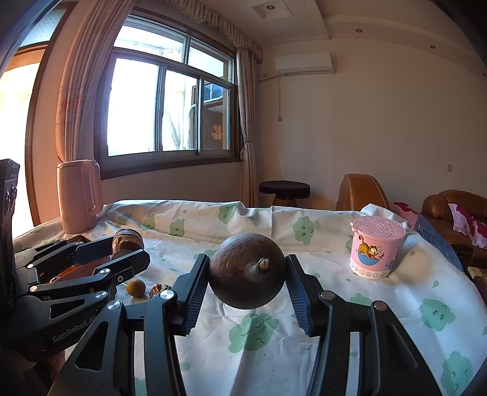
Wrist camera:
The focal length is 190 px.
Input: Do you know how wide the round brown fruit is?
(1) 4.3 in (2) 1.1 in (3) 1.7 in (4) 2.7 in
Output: (3)
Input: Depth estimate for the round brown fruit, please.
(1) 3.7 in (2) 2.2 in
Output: (1)
